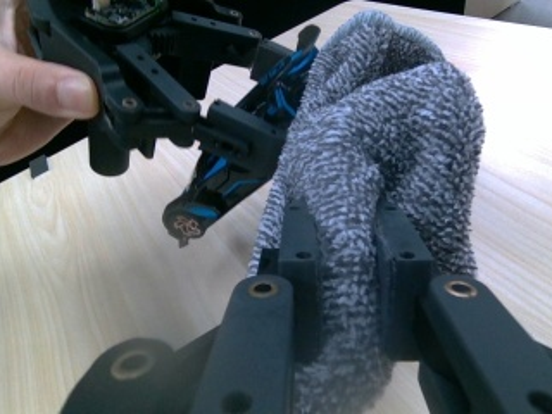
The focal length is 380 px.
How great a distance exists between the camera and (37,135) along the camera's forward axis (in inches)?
8.67

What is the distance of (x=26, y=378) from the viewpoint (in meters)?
0.264

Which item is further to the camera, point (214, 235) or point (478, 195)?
point (214, 235)

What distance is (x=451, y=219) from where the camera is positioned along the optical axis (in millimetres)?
101

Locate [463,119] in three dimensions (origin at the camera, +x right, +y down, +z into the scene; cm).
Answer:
(4.9, -2.3, 9.5)

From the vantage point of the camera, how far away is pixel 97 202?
0.394 metres

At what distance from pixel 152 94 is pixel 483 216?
214mm

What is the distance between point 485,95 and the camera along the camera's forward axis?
1.079ft

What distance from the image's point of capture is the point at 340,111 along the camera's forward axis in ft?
0.341

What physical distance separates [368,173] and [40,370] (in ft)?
0.906

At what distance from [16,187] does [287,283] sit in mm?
505

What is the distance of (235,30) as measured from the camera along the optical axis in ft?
0.687

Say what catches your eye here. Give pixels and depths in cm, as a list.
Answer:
- grey cloth (375, 147): 10.0 cm

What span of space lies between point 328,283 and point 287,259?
15mm

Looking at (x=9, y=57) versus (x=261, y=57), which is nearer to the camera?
(x=9, y=57)

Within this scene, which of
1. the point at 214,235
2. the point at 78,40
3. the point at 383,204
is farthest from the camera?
the point at 214,235

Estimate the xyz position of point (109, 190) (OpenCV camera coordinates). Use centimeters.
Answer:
(-17.1, -1.7, 40.2)

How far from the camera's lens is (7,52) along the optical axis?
6.61 inches
